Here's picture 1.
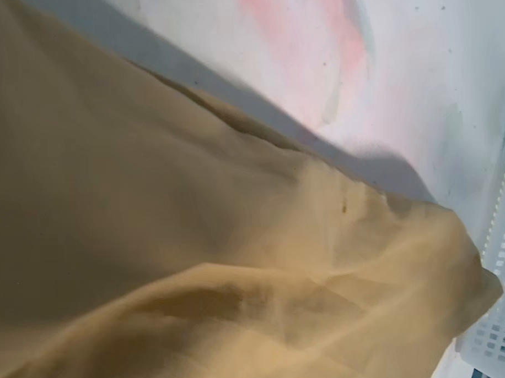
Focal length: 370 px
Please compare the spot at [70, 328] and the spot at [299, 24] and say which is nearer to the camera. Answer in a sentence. It looks like the spot at [70, 328] is nearer.
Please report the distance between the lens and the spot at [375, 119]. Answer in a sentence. The camera is 269 millimetres from the spot at [375, 119].
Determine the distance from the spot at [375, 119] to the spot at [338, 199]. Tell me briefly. Somewhere around 88 millimetres.
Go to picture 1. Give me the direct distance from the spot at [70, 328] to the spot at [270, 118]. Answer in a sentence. My estimate is 128 millimetres.
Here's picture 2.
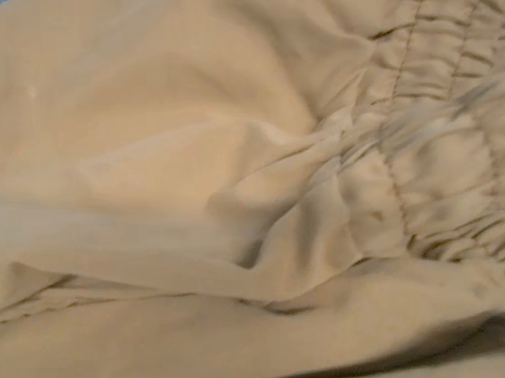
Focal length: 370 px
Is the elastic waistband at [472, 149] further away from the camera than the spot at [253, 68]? no
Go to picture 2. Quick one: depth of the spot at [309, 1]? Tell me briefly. Somewhere near 173 millimetres.
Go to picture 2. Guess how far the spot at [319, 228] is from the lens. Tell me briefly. 93 millimetres from the camera.
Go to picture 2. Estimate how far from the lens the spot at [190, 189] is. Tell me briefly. Roughly 145 millimetres from the viewpoint.
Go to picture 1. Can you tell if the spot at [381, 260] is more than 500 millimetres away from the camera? no
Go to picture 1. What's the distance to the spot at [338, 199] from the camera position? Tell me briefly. 201 millimetres.
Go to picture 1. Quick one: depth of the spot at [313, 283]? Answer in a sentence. It's roughly 191 millimetres from the lens.
